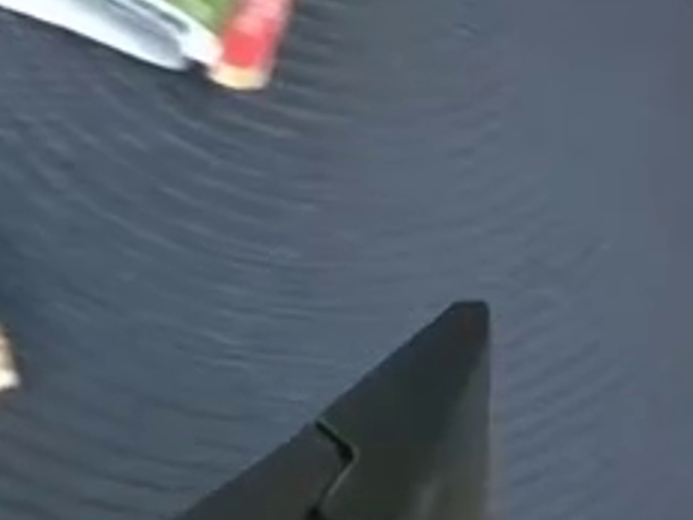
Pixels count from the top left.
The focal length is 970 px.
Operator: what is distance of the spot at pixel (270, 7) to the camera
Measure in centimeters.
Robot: I'd say 20.6cm.
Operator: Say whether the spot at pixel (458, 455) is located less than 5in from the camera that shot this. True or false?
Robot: True
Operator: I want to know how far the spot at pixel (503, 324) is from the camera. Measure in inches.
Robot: Estimated at 8.8in.
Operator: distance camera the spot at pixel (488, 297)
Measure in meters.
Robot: Maybe 0.223m.
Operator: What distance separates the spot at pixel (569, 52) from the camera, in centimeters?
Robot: 23.9cm or so.
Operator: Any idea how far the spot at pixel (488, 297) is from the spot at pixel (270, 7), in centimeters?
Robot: Best guess: 8.0cm.
